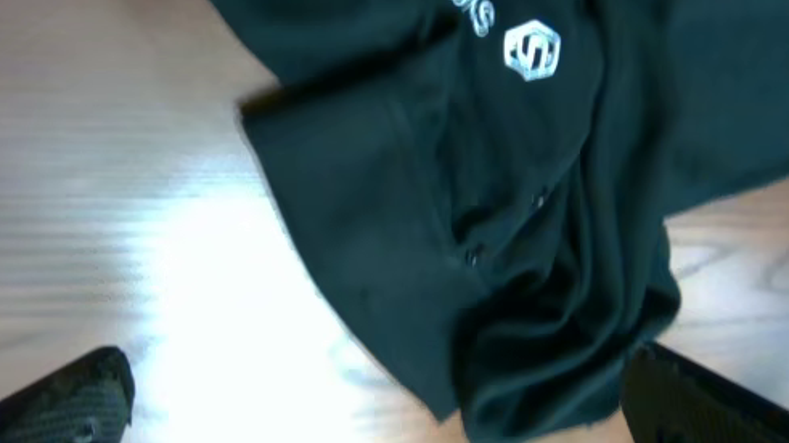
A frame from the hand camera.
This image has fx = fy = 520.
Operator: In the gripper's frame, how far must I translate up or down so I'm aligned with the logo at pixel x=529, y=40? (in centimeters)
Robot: 3.0cm up
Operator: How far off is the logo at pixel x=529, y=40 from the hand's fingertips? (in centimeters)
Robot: Around 17.6cm
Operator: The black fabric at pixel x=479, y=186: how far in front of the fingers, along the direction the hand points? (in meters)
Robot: Around 0.154m
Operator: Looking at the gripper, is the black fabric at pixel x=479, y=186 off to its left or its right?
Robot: Right
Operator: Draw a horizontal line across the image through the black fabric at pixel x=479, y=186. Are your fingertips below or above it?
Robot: Below
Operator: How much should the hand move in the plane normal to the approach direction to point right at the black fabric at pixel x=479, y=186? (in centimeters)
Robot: 4.9cm to the right / 3.8cm down
